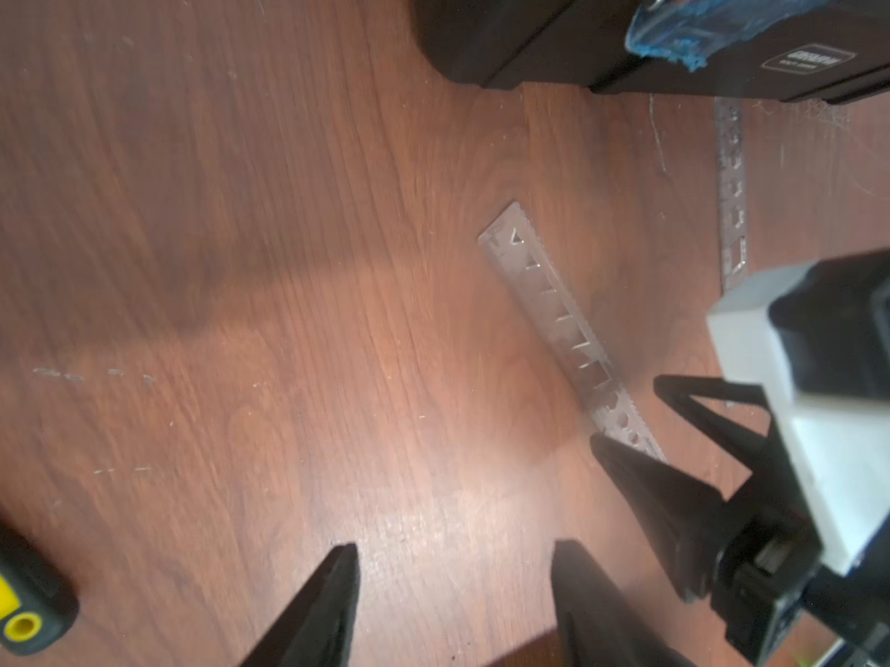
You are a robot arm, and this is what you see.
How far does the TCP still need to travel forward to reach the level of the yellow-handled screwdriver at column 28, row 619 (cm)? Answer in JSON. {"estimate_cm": 0.8}
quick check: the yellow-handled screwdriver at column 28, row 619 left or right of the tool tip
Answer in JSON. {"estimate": "left"}
